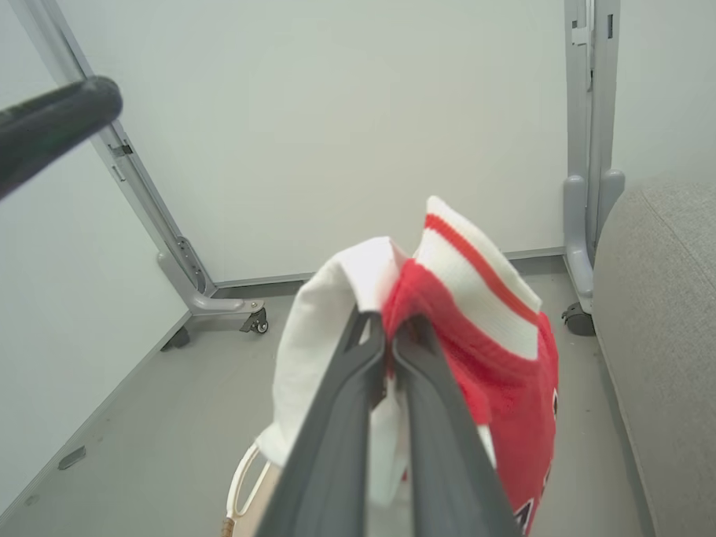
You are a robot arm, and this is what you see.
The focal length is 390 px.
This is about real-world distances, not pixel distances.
As the crow flies, pixel [355, 69] to pixel [205, 159] is 42.1 cm.
Pixel [193, 247] has a depth from the camera of 108.4 cm.
The depth of pixel [355, 69] is 72.6 cm.
The distance from the camera to pixel [46, 76] comes out to 74.1 cm.
A string stretched from pixel [46, 76] to pixel [224, 442] would measure 78.5 cm.
The distance separating pixel [51, 399] and pixel [569, 93] is roughly 109.1 cm.
Looking at pixel [205, 159] and pixel [51, 399], the camera sits closer to pixel [51, 399].
